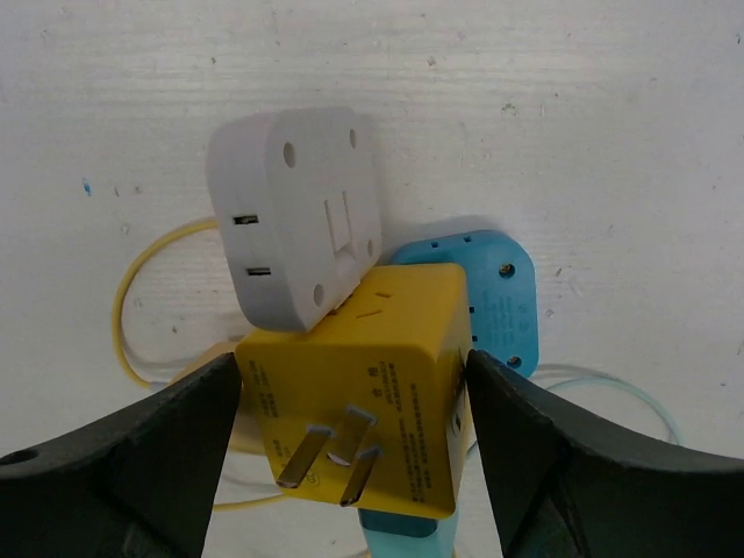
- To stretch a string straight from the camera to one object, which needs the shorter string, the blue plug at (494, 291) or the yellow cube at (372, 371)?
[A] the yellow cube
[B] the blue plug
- A
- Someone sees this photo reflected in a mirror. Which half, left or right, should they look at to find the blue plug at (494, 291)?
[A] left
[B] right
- A
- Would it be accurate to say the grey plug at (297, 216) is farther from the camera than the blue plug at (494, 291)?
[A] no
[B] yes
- A
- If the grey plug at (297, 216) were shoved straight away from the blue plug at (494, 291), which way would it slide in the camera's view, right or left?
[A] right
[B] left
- B
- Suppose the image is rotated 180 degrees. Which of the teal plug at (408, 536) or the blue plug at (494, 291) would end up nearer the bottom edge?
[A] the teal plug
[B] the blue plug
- B
